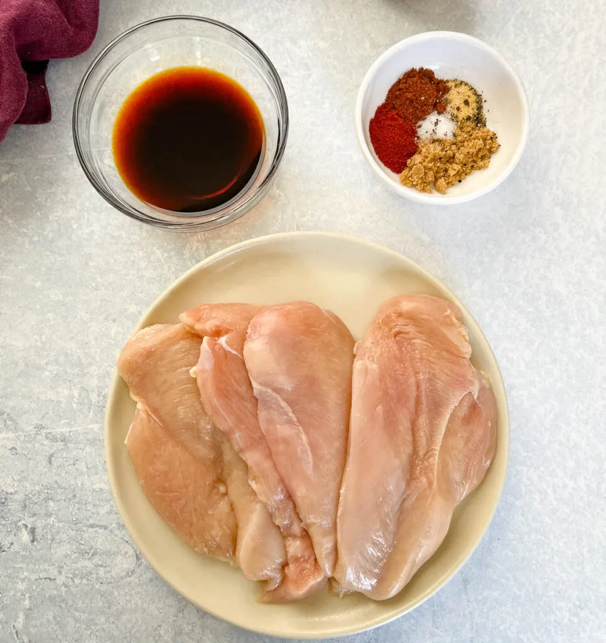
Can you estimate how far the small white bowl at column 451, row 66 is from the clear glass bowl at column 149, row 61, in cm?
20.0 cm
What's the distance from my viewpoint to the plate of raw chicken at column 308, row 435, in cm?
50.9 cm
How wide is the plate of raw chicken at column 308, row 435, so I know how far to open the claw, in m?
0.239 m
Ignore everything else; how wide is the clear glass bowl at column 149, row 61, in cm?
13.8 cm
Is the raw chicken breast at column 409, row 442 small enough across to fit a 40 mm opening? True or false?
false
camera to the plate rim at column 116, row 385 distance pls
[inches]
21.4 in
